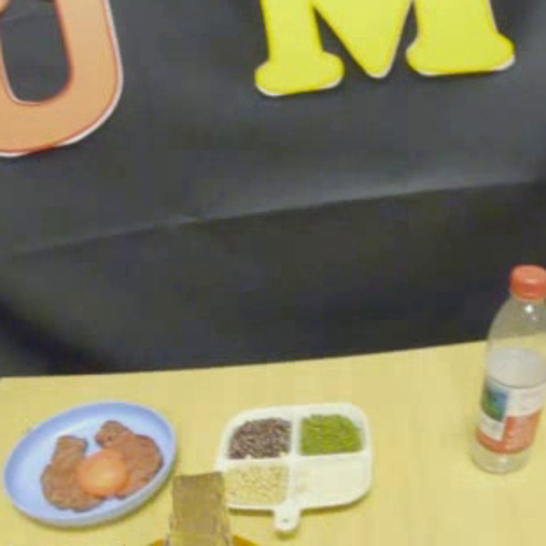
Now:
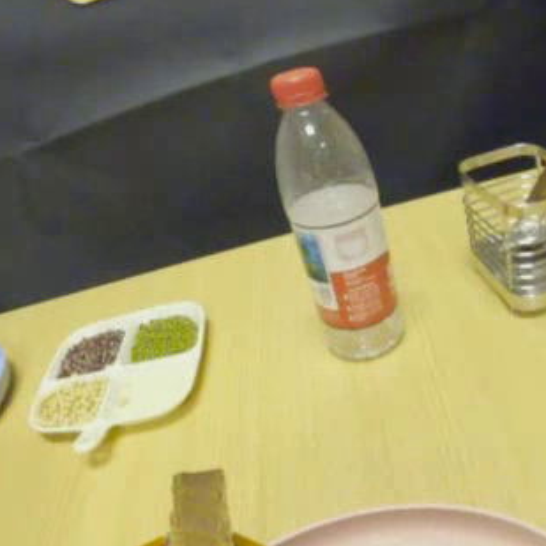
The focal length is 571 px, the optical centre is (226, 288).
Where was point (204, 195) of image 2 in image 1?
[344, 298]
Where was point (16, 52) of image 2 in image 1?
[194, 125]
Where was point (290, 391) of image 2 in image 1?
[443, 492]
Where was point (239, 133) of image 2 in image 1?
[390, 250]
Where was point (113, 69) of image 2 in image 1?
[290, 166]
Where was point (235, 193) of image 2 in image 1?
[372, 302]
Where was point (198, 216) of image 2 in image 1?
[329, 310]
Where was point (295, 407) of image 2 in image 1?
[449, 505]
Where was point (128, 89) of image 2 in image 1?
[299, 187]
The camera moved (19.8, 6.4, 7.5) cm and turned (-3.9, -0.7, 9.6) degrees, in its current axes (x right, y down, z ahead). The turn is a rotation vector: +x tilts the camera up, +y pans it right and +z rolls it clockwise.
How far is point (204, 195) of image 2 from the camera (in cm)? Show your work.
In image 1: (344, 298)
Lens distortion: too large to triangulate
Estimated depth ≈ 73.9 cm
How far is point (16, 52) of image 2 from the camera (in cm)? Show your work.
In image 1: (194, 125)
Lens distortion: too large to triangulate
Estimated depth ≈ 63.2 cm
